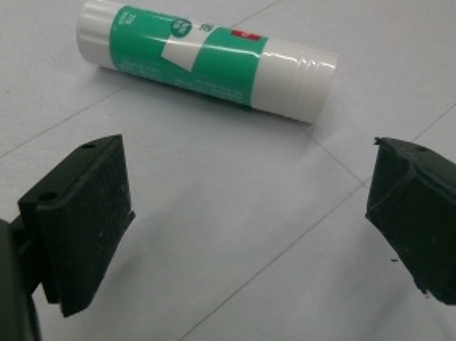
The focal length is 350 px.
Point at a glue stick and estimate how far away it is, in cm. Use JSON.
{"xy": [270, 74], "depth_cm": 11.9}
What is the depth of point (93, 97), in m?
0.141
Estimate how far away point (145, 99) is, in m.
0.141
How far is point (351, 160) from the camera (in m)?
0.128
